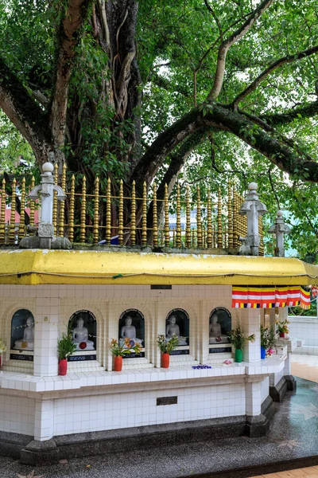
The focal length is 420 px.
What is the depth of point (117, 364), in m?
6.633
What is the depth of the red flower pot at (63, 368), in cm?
619.9
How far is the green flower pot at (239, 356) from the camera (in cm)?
734.0
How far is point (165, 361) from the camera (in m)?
6.914
